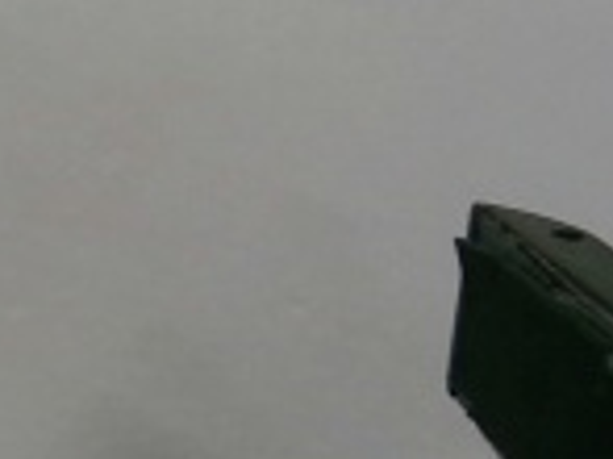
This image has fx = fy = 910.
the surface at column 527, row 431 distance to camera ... 3.6in
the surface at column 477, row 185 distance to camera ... 7.6in
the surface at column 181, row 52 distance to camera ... 7.4in
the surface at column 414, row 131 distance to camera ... 7.7in
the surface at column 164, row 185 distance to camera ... 6.7in
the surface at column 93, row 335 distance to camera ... 5.9in
